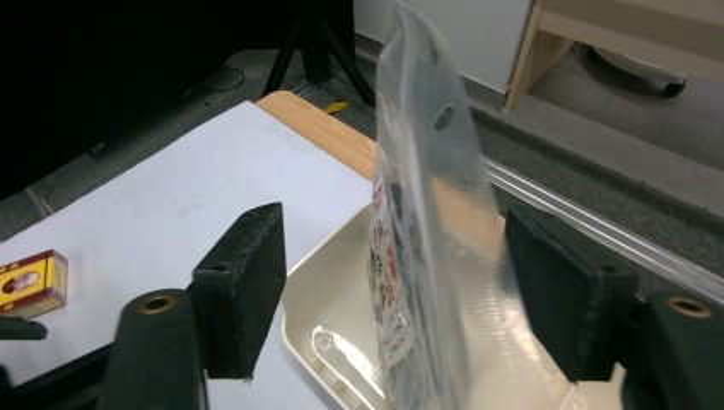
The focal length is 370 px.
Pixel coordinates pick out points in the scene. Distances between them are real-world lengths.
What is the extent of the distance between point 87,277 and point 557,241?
45.7cm

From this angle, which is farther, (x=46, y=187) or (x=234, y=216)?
(x=46, y=187)

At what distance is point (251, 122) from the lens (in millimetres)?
525

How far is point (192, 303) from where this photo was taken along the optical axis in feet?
0.224

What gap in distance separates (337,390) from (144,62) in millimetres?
1408

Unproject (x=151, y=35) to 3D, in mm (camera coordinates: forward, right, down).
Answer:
(1258, -717, -584)

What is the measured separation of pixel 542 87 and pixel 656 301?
5.432 feet

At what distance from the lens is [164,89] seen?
1424mm

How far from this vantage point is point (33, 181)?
4.060 feet

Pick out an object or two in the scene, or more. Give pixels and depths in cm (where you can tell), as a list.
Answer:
- bag [427,212]
- box [29,282]: 36.1 cm

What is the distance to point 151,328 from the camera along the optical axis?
60mm

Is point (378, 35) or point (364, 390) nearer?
point (364, 390)

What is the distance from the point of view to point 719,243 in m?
1.021

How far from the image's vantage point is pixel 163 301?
0.224ft

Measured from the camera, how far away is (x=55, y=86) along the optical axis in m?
1.124

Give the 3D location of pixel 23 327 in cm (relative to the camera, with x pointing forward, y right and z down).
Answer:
(28.5, -26.1, 9.4)

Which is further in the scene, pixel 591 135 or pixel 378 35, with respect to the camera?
pixel 378 35

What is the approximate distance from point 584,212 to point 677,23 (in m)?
0.532
